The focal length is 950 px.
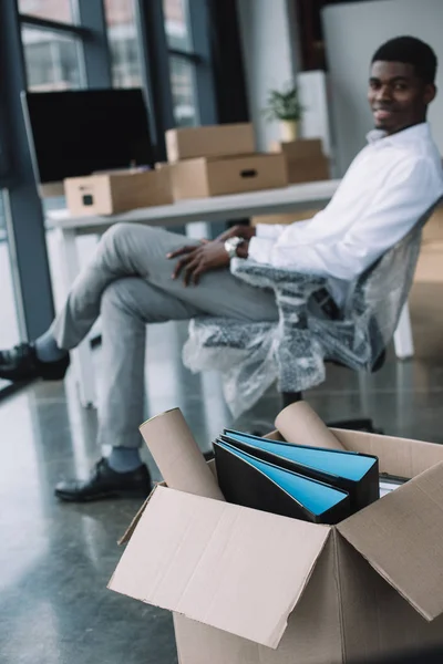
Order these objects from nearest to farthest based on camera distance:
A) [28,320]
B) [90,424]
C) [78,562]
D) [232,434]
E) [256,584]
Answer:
[256,584]
[232,434]
[78,562]
[90,424]
[28,320]

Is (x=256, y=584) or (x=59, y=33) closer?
(x=256, y=584)

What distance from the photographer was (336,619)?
4.25 ft

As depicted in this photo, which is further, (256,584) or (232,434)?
(232,434)

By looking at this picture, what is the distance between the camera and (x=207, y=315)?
271 centimetres

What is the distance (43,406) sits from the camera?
3809 millimetres

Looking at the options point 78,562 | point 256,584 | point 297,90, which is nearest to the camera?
point 256,584

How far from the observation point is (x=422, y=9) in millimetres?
6816

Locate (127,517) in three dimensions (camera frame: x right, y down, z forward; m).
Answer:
(-0.25, 0.49, 2.51)

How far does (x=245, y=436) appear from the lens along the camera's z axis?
1.55 metres

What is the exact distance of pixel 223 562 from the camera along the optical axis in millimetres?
1310

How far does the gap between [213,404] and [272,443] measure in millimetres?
2081

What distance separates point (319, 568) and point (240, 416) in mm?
2130

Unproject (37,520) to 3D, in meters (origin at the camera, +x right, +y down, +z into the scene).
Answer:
(-0.49, 0.50, 2.55)

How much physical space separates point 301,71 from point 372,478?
271 inches

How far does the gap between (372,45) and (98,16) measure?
94.6 inches

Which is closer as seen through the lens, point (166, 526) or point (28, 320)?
point (166, 526)

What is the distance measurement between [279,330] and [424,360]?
65.2 inches

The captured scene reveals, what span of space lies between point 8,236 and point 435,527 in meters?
3.53

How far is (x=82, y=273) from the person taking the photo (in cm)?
273

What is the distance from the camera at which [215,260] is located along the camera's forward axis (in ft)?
8.54

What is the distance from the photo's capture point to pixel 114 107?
381 cm

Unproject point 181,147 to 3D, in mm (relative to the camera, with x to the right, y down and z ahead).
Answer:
(-162, -741, 3836)
